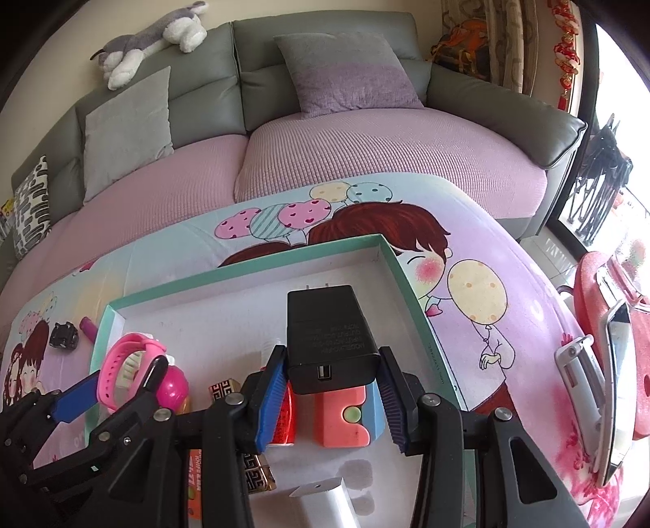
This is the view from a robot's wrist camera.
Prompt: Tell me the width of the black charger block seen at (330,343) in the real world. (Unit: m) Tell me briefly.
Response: That'd be about 0.039 meters.

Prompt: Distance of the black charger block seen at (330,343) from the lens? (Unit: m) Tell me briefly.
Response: 0.112 meters, roughly.

